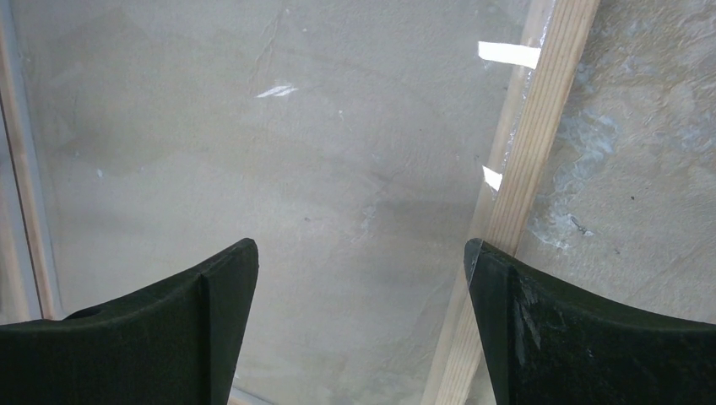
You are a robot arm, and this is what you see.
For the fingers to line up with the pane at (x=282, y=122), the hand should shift 4.1 cm to the left.
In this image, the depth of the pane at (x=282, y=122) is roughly 18.8 cm.
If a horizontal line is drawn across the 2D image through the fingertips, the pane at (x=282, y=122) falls above it.
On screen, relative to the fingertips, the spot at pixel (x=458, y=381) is lower.
